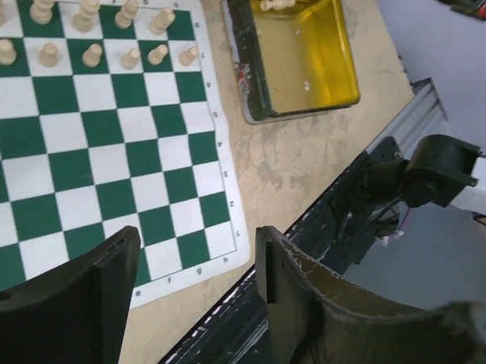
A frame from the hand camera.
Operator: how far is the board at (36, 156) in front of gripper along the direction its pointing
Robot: 14.3 centimeters in the pointing direction.
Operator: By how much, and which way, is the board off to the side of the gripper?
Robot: It comes to 16.0 centimeters left.
